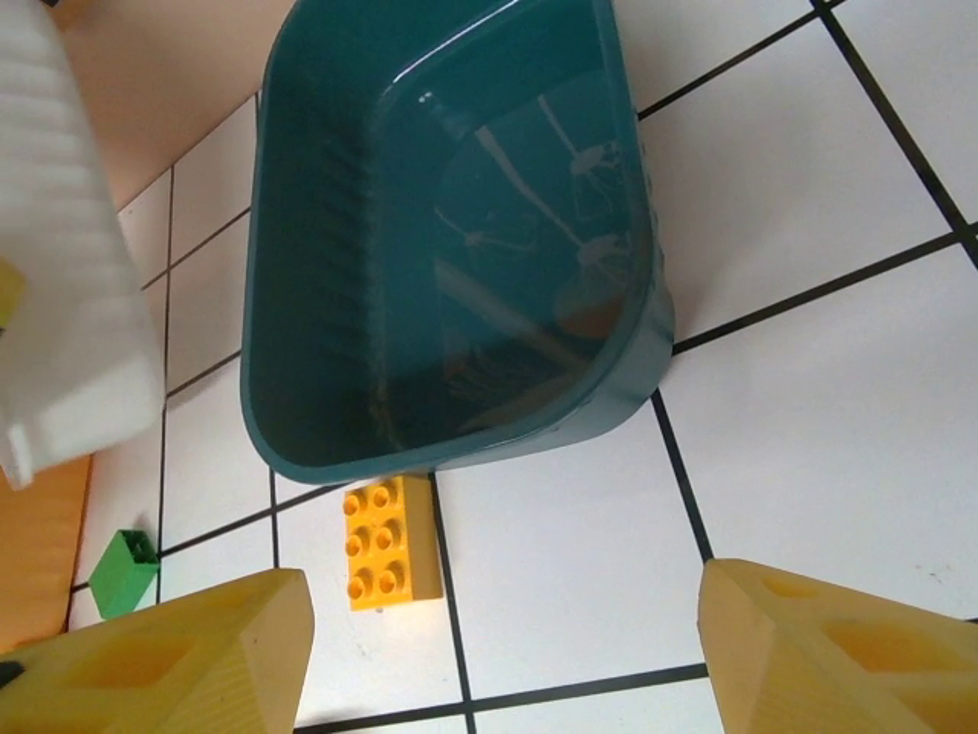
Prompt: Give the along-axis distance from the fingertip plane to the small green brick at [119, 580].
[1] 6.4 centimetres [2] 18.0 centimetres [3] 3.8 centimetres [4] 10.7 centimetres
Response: [2] 18.0 centimetres

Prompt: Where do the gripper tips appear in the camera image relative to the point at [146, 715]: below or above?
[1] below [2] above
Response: [2] above

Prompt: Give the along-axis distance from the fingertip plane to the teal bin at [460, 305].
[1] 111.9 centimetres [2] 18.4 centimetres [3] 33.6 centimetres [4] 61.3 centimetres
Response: [2] 18.4 centimetres

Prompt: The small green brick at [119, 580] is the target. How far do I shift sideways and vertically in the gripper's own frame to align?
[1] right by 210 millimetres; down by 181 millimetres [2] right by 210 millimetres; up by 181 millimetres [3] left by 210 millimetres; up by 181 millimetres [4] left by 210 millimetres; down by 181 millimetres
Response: [4] left by 210 millimetres; down by 181 millimetres

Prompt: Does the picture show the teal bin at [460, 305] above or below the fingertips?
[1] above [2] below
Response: [1] above

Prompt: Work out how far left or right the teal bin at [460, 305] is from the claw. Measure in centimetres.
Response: Left by 1.5 centimetres

